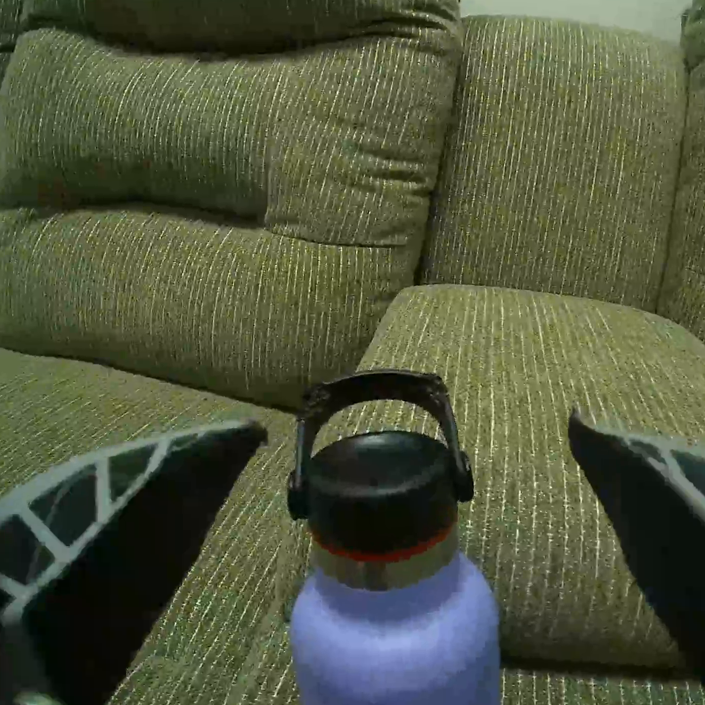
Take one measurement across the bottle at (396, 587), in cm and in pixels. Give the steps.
Actual size ≈ 6.3 cm
Edges: (302, 590), (488, 586)
Apparent size = sqrt((488 - 302)^2 + (590 - 586)^2) = 186 px
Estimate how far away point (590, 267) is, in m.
0.58
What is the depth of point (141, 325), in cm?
53.1
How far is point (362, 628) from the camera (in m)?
0.14
